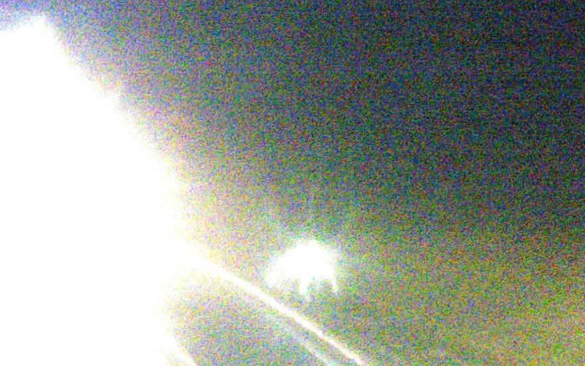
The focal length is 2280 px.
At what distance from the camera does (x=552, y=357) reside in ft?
65.2

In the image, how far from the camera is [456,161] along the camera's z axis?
50141 millimetres

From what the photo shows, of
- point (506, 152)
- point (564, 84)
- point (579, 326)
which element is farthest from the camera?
point (506, 152)

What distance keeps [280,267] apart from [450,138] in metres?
12.4

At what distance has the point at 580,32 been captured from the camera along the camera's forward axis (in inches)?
1643

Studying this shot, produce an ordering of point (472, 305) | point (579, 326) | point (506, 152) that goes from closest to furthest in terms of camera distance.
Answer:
point (579, 326) → point (472, 305) → point (506, 152)

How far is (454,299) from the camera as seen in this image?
30127 mm

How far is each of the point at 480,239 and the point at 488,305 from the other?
7.41 m

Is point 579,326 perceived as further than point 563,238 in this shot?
No

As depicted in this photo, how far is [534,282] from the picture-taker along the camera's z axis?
27.1 meters

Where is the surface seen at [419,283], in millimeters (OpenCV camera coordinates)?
(1927, 1523, 34768)

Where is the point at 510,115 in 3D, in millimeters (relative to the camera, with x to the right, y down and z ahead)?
(4370, -1346, 46161)

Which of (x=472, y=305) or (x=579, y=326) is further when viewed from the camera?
(x=472, y=305)

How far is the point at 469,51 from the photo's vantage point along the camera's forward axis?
166 feet

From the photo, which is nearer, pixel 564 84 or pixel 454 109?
pixel 564 84

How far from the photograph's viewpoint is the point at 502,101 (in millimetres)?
46199

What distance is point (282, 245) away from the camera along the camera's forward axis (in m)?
39.1

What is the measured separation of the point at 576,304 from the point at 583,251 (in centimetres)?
369

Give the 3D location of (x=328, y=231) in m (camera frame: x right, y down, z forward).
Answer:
(0.62, 0.83, 39.31)

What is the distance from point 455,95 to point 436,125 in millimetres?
5518

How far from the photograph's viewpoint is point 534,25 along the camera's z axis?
137ft

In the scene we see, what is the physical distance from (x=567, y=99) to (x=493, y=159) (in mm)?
4478

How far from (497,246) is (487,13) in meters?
14.6
